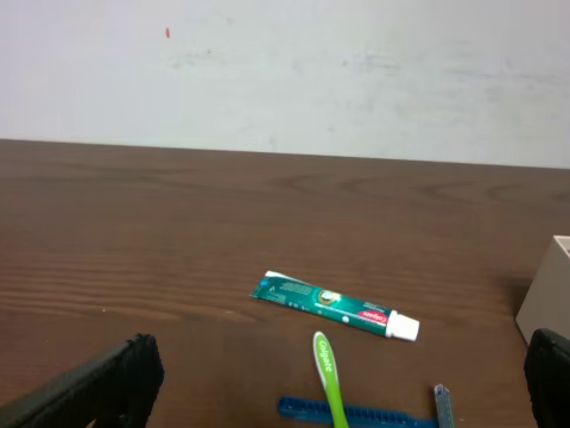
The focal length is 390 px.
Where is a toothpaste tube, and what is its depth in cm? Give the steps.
Location: (282, 290)
Edges: (260, 283), (417, 330)
Size in pixels = √((417 - 260)² + (330 - 283)²) = 164 px
Actual size ≈ 14.0 cm
Depth = focal length × actual size / size in pixels = 390 × 14.0 / 164 = 33.3 cm
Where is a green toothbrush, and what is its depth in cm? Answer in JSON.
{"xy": [322, 346], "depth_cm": 28.0}
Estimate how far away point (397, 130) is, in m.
0.599
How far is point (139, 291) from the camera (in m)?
0.336
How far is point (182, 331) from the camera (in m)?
0.303
